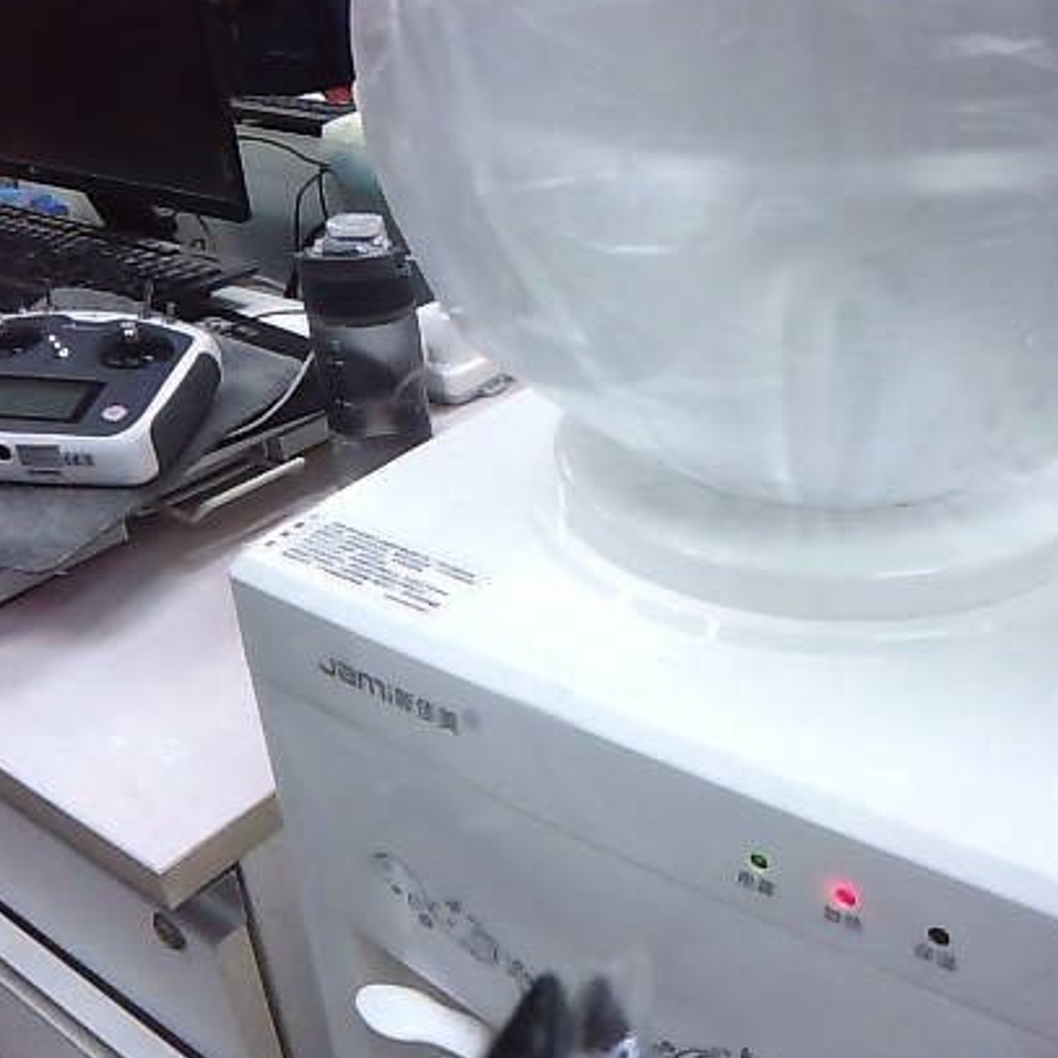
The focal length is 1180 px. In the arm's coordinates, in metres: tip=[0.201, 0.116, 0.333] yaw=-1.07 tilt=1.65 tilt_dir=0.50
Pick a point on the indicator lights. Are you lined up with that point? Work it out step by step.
Indicator lights: pixel (840, 898)
Going straight down, the gripper lands: below the picture
Offset right in the picture: about 0.040 m
Offset up in the picture: about 0.154 m
Picture right, in the arm's axes = (cos(yaw), sin(yaw)) = (cos(-1.07), sin(-1.07)) = (0.480, -0.877)
Picture up, in the arm's axes = (-sin(yaw), cos(yaw)) = (0.877, 0.480)
Move = offset right * picture right + offset up * picture up = 0.040 * (0.480, -0.877) + 0.154 * (0.877, 0.480) = (0.154, 0.039) m
Target = tip + move = (0.201, 0.116) + (0.154, 0.039) = (0.355, 0.155) m
Distance to move = sqrt(0.154^2 + 0.039^2) = 0.159 m
Lined up (within 0.02 m)? 0.159 >= 0.02, so no
